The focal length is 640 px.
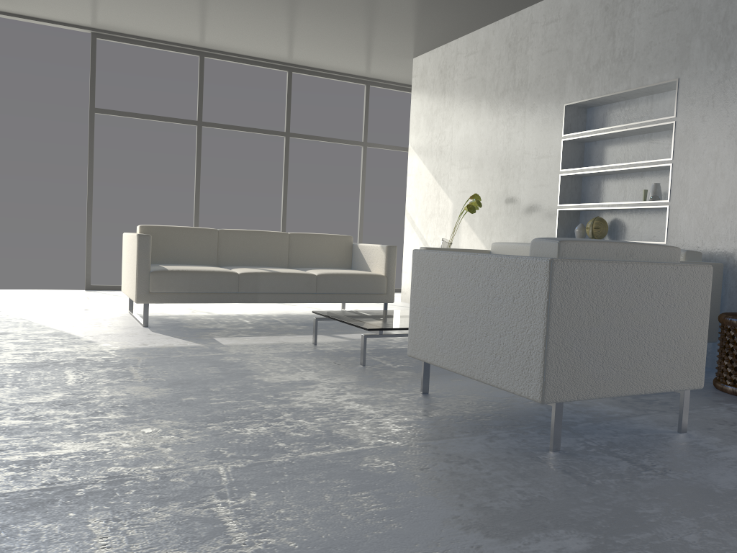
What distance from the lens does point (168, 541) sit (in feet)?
4.18

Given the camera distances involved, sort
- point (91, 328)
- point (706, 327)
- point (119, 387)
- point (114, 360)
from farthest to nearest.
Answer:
point (91, 328)
point (114, 360)
point (119, 387)
point (706, 327)

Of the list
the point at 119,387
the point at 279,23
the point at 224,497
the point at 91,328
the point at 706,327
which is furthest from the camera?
the point at 279,23

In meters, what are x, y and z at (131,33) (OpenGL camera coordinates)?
(-2.29, 2.34, -6.15)

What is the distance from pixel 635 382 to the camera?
208cm

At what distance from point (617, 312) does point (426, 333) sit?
74 cm

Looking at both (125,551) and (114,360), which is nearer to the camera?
(125,551)

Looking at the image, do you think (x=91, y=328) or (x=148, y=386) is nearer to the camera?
(x=148, y=386)

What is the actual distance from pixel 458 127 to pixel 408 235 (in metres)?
1.27

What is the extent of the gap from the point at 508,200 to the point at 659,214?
129 cm

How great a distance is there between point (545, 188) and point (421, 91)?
2145 mm

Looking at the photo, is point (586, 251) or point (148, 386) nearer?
point (586, 251)

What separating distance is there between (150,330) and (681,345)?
301 centimetres

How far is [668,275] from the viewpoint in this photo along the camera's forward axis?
2.12 meters

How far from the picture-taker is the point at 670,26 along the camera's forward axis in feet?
12.6

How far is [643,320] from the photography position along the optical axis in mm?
2076

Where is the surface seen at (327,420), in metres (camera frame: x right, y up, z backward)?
(-0.14, -0.49, -2.18)

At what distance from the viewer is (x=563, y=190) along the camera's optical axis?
4668 millimetres

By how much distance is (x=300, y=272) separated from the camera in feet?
14.9

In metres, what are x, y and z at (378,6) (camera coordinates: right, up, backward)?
(0.08, 2.17, -5.14)

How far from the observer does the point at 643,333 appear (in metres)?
2.08

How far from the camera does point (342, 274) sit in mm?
4660

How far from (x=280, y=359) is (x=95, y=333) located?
1.26 m
